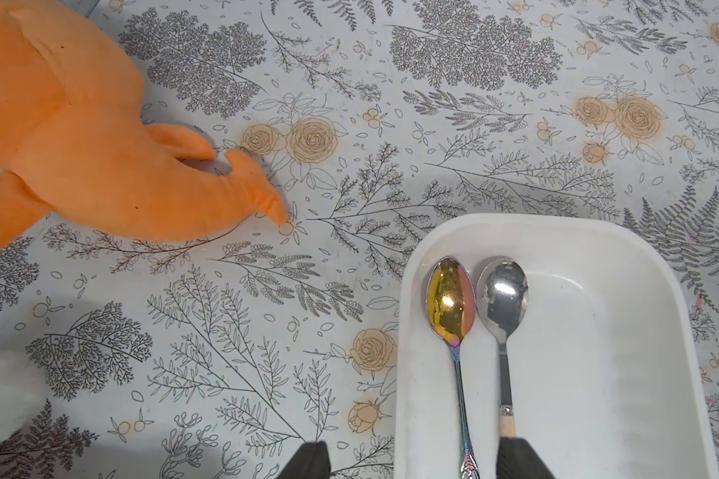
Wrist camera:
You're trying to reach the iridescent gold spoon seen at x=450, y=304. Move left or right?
For the iridescent gold spoon seen at x=450, y=304, it's right.

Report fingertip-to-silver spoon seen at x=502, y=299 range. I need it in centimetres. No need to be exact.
Looks like 17 cm.

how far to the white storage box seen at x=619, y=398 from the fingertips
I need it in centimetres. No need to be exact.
The white storage box seen at x=619, y=398 is 22 cm away.

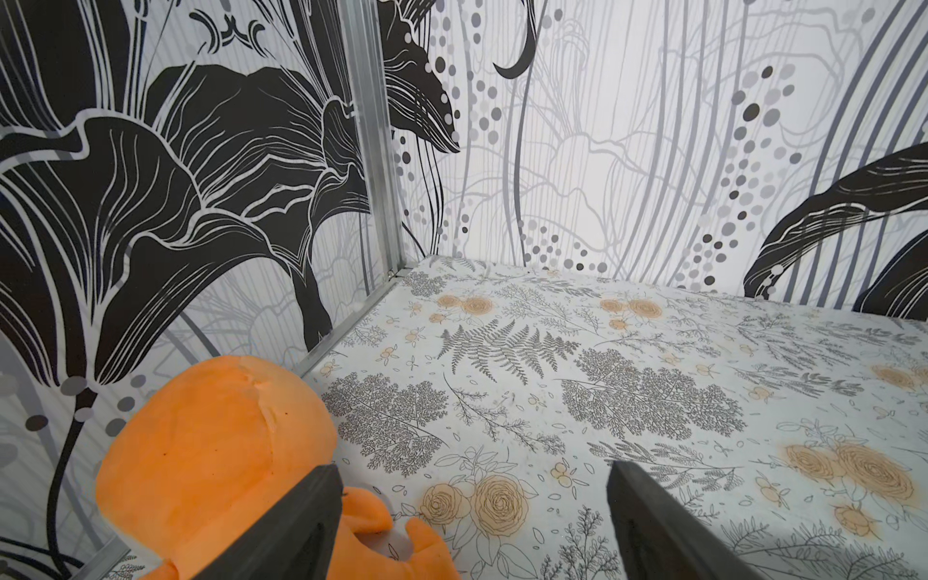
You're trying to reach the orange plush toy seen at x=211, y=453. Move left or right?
For the orange plush toy seen at x=211, y=453, it's left.

